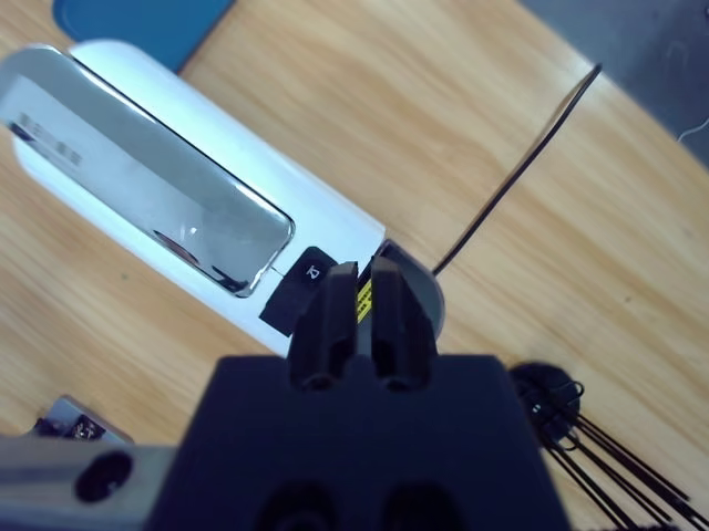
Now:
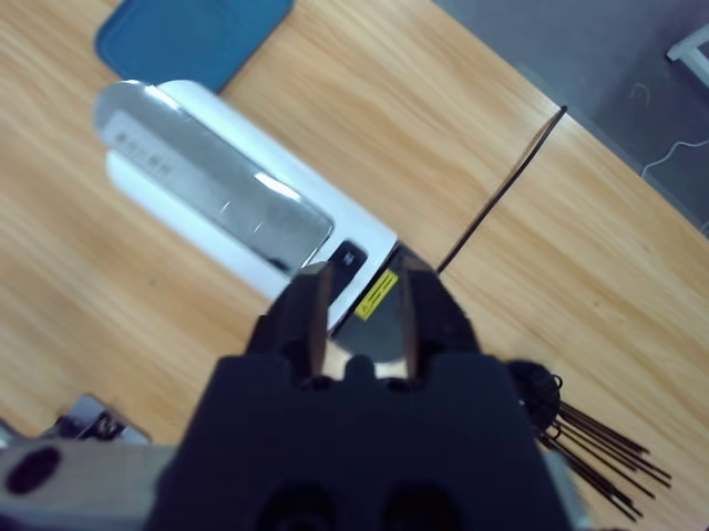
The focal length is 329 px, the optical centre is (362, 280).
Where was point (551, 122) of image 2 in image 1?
[582, 84]
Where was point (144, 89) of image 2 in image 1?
[53, 54]
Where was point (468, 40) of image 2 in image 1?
out of view
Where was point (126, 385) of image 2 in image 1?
[105, 387]
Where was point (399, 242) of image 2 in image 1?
[388, 238]
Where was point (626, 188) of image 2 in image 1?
[669, 164]
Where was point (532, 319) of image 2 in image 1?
[551, 316]
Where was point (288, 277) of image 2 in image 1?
[234, 292]
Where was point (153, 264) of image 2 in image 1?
[125, 257]
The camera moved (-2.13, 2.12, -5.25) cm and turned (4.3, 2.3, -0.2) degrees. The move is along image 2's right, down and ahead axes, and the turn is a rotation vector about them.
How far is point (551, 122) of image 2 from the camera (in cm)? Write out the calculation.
In image 1: (582, 84)
Lens distortion: small
With the camera's turn undone = (582, 84) rotated by (-4.3, -2.3, 0.2) degrees = (556, 121)
Disparity in x = 556 - 551 = 5 px, too small to triangulate
Depth ≈ 44.6 cm
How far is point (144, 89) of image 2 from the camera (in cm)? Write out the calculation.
In image 1: (53, 54)
Lens distortion: too large to triangulate
Depth ≈ 20.9 cm
